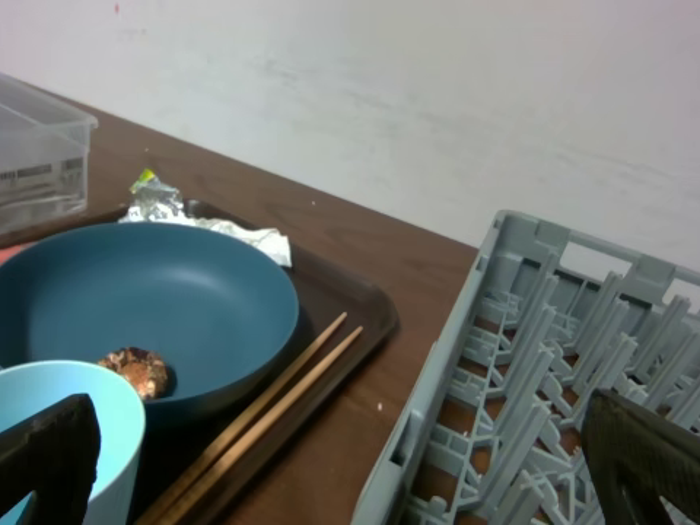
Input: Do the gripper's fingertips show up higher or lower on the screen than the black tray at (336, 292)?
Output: lower
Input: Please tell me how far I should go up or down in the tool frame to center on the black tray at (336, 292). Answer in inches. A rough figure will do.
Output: 6 in down
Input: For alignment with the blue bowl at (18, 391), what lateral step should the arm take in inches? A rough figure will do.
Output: 5 in left
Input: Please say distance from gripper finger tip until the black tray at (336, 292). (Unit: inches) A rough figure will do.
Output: 14 in
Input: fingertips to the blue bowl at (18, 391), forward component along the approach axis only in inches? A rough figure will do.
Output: 3 in
